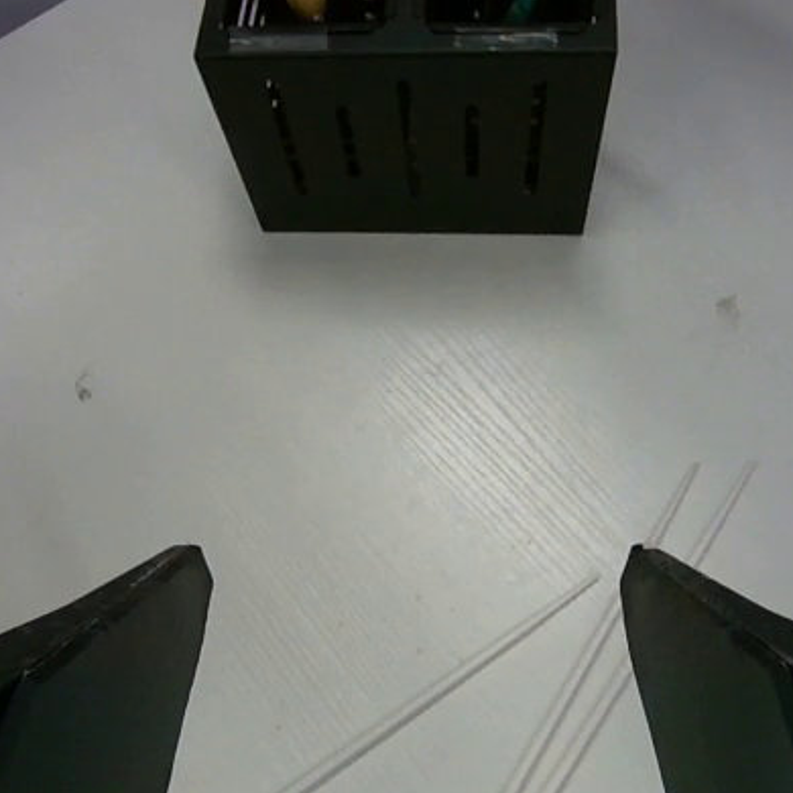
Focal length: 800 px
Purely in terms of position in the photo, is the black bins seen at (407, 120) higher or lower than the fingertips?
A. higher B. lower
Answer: A. higher
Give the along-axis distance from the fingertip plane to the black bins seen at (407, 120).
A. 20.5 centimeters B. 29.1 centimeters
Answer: B. 29.1 centimeters
